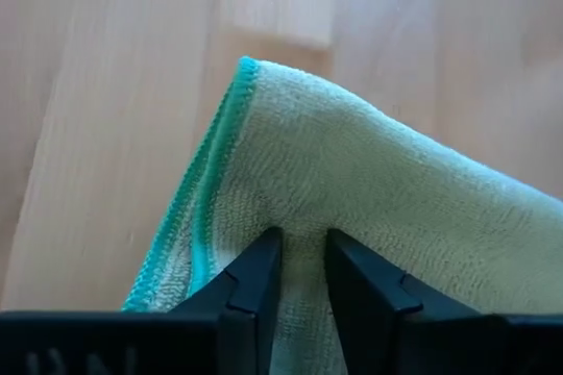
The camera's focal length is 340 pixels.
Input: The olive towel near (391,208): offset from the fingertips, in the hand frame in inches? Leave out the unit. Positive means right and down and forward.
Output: [1, -1, 0]
